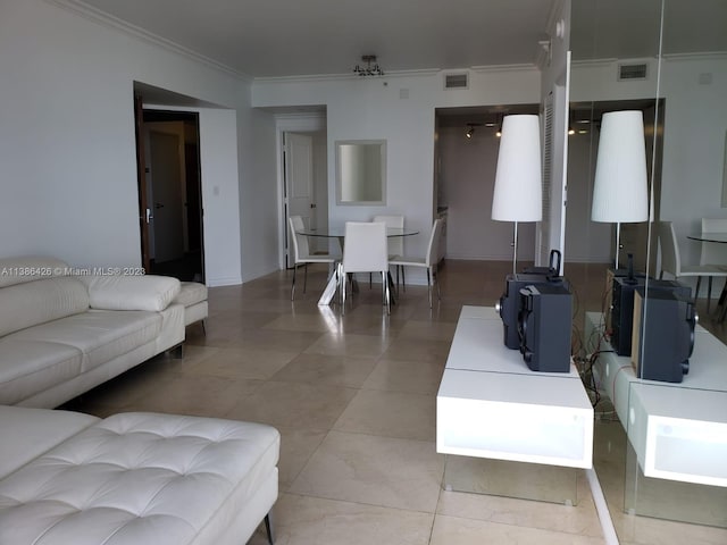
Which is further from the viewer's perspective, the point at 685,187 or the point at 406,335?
the point at 406,335

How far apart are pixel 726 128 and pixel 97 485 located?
5.83 feet

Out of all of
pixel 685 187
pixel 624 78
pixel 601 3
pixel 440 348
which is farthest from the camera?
pixel 440 348

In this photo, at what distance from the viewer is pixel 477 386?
2.17m

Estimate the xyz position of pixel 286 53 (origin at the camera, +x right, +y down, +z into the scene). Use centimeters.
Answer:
(-81, -232, 606)

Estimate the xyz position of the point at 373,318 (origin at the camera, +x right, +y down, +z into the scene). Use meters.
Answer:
(0.09, 0.43, 5.31)

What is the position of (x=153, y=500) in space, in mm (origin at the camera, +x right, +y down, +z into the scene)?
(-540, 586, 1470)

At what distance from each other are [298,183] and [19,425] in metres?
6.94

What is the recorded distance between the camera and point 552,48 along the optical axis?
505 cm

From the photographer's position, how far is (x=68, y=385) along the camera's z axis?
2.93 meters

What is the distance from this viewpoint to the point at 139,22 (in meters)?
4.83

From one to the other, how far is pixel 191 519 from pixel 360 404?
183cm

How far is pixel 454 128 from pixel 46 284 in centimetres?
735

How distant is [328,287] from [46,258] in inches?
110

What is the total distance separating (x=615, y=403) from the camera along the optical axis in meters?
2.11

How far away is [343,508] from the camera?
216 cm

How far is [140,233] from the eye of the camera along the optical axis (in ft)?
17.3

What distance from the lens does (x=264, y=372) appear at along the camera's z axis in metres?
3.76

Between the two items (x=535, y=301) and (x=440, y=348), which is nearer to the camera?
(x=535, y=301)

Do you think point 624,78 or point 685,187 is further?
point 624,78

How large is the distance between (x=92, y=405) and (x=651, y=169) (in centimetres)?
303

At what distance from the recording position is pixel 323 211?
995 cm

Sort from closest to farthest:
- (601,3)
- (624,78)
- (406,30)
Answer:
(624,78) < (601,3) < (406,30)
